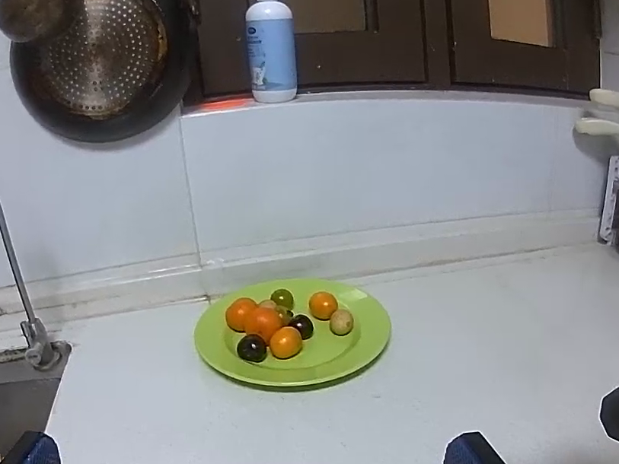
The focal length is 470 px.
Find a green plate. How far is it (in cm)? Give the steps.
Position in the image: (327, 357)
Edges: (195, 333), (390, 333)
Size in pixels = 390 - 195 = 195 px
True size ≈ 21.4 cm
Depth = focal length · true size / size in pixels = 470 · 21.4 / 195 = 51.6 cm
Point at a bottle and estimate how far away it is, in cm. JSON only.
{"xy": [267, 21], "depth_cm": 49.2}
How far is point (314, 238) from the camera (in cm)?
63.1
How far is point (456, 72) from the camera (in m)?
0.602
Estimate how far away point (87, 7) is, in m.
0.415
